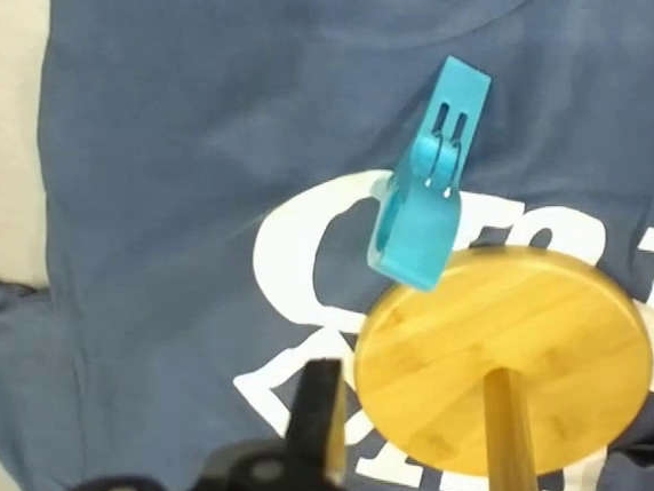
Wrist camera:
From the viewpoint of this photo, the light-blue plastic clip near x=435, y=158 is 0.34 m away.
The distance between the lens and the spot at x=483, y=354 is 0.43 m.
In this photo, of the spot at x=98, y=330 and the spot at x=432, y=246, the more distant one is the spot at x=98, y=330.
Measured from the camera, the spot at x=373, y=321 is 0.43 m away.
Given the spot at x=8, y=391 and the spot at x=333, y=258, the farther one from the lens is the spot at x=8, y=391.
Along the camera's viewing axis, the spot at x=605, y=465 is 0.47 m out.
